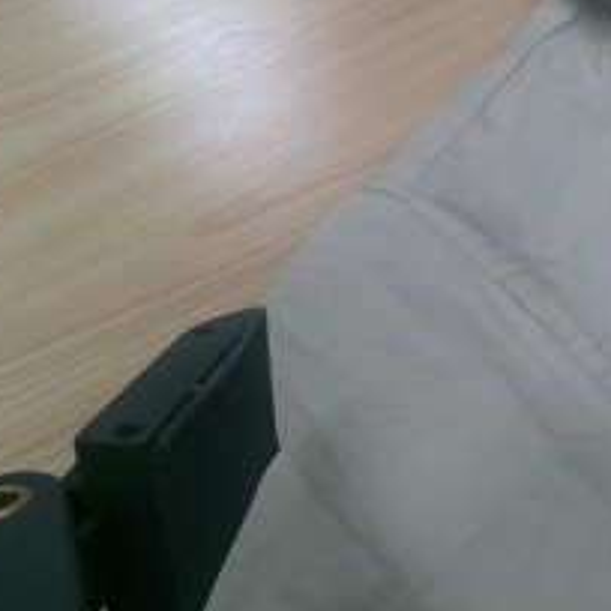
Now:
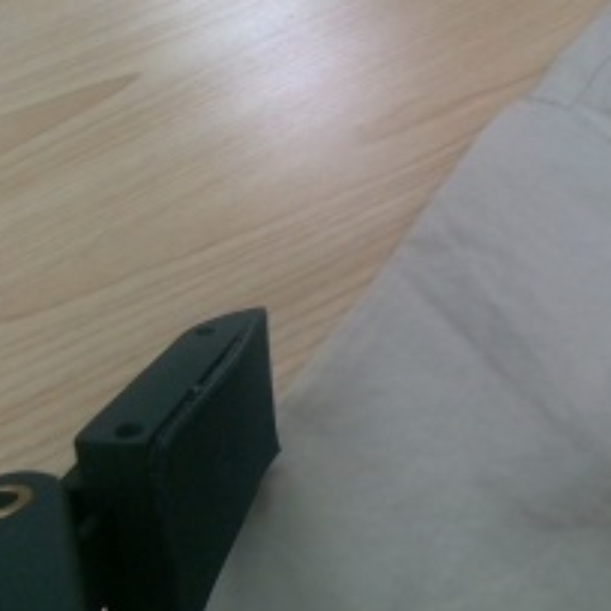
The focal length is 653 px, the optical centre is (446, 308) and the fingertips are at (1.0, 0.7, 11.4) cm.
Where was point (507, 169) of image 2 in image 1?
[337, 264]
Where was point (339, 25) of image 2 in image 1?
[191, 108]
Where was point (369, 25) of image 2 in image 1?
[222, 107]
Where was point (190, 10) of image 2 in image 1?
[43, 89]
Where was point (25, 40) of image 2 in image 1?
out of view
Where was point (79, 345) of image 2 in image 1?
out of view
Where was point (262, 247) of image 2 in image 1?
[91, 347]
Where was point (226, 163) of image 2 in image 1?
[63, 256]
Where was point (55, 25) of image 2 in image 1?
out of view
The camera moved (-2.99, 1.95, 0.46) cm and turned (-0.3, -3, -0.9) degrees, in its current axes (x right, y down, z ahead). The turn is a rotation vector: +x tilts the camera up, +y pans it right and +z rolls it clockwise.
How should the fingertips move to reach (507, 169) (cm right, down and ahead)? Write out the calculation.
Match in image 1: (337, 264)
Lens distortion: small
Corrected for the turn = (337, 264) rotated by (0.3, 3, 0.9) degrees = (373, 259)
Disparity in x = 373 − 507 = -134 px
Pixels from centre = 373 − 446 = -73 px
Depth = (focal length × move right − pixels from centre × move ahead) / disparity = (653 × (-2.99) − (-73) × 0.46) / (-134) = (-1952.47 − (-33.58)) / (-134) = -1918.89 / (-134) = 14.3 cm
Right of the camera = (x − centre x) × depth / focal length = (507 − 446) × 14.3 / 653 = 1.3 cm
Down from the camera = (y − centre y) × depth / focal length = (169 − 308) × 14.3 / 653 = -3.0 cm
From the fingertips = (right, down, depth) − fingertips = (1.3, -3.0, 14.3) − (1.0, 0.7, 11.4) = (0.3, -3.7, 2.9) cm
Between the fingers? no
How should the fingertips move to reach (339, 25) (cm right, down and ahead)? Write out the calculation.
Match in image 1: (191, 108)
Lens distortion: small
Corrected for the turn = (191, 108) rotated by (0.3, 3, 0.9) degrees = (232, 104)
Disparity in x = 232 − 339 = -107 px
Pixels from centre = 232 − 446 = -214 px
Depth = (focal length × move right − pixels from centre × move ahead) / disparity = (653 × (-2.99) − (-214) × 0.46) / (-107) = (-1952.47 − (-98.44)) / (-107) = -1854.03 / (-107) = 17.3 cm
Right of the camera = (x − centre x) × depth / focal length = (339 − 446) × 17.3 / 653 = -2.8 cm
Down from the camera = (y − centre y) × depth / focal length = (25 − 308) × 17.3 / 653 = -7.5 cm
From the fingertips = (right, down, depth) − fingertips = (-2.8, -7.5, 17.3) − (1.0, 0.7, 11.4) = (-3.8, -8.2, 5.9) cm
Between the fingers? no
